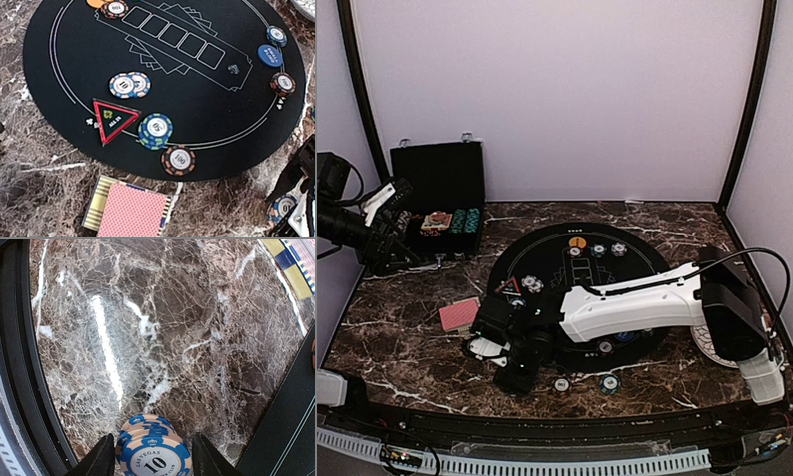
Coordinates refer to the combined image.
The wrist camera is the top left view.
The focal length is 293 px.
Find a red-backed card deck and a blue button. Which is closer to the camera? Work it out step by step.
Red-backed card deck: pixel (131, 225), depth ≈ 31.3 cm
Blue button: pixel (270, 55), depth ≈ 44.9 cm
Comparison: 31.3 < 44.9
Closer: red-backed card deck
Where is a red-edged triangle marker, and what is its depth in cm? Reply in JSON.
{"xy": [114, 119], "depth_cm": 38.9}
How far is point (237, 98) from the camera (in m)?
0.42
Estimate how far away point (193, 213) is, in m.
0.36
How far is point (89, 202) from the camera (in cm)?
33.5
